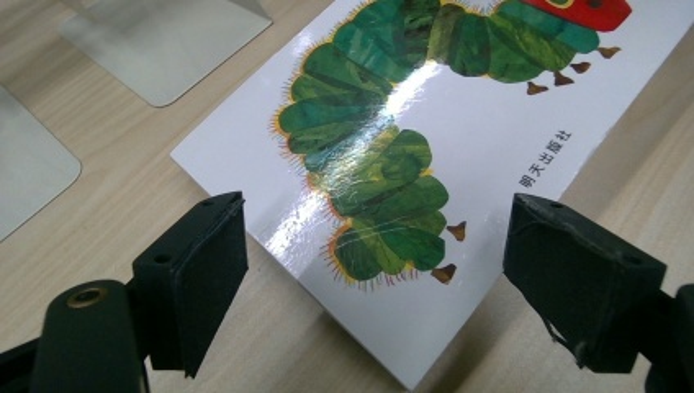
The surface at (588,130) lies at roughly 5.0 in from the camera.
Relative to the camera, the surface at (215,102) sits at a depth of 7.5 in.
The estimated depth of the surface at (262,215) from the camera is 4.9 in.
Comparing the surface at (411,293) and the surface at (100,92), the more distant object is the surface at (100,92).
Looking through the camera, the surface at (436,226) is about 4.4 in away.
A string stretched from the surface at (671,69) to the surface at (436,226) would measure 5.9 in.
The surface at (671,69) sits 6.5 in from the camera.
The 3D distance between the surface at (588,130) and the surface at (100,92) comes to 9.7 in.
